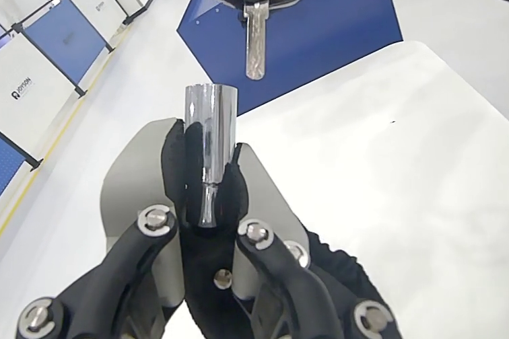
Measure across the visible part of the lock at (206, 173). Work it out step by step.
Actual size ≈ 5.1 cm
Edges: (204, 226), (212, 84)
Size in the image = √((212 - 204)² + (226 - 84)²) = 142 px
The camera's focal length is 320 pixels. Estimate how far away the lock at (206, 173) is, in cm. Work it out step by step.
Depth = focal length × actual size / size in the image = 320 × 5.1 / 142 = 11.5 cm
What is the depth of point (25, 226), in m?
2.56
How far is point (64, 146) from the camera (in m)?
3.42
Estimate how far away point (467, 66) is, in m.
1.22
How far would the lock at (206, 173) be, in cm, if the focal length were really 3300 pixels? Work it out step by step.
Depth = focal length × actual size / size in the image = 3300 × 5.1 / 142 = 118.5 cm
